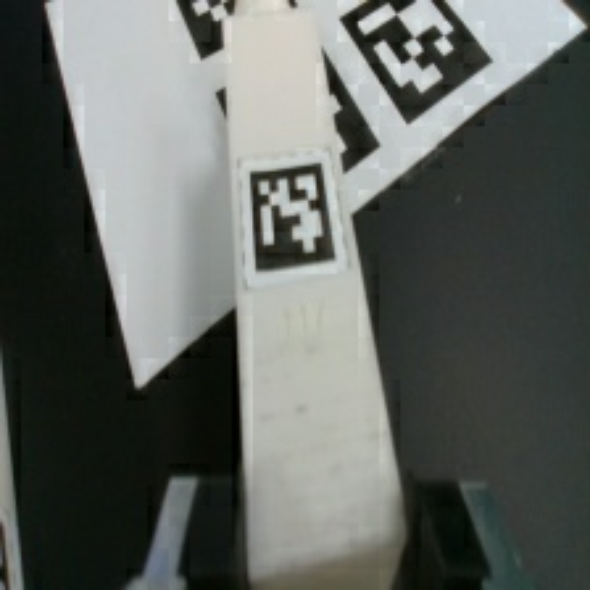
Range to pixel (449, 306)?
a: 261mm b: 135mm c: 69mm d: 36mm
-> b: 135mm
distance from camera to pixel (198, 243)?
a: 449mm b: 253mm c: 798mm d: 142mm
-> d: 142mm
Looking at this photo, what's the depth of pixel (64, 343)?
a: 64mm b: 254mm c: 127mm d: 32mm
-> c: 127mm
